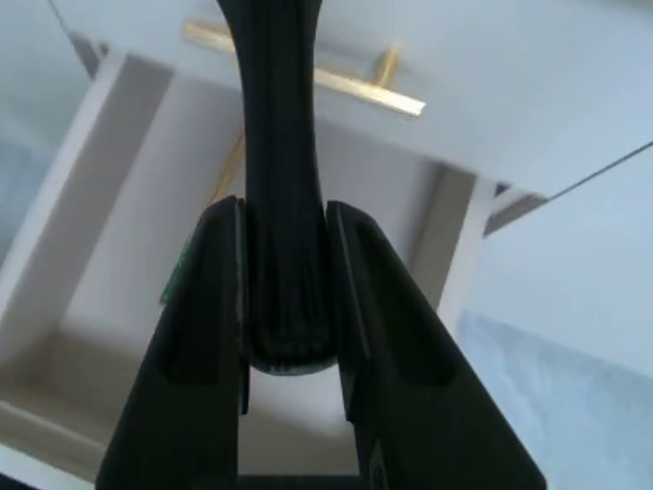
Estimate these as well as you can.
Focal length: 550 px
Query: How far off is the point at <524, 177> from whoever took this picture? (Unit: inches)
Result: 20
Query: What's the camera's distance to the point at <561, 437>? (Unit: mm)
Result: 1004
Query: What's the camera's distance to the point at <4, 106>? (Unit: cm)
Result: 71
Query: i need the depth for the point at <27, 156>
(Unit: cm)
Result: 99
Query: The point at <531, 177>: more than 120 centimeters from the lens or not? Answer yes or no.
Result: No
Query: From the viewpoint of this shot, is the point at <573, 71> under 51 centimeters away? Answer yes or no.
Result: Yes
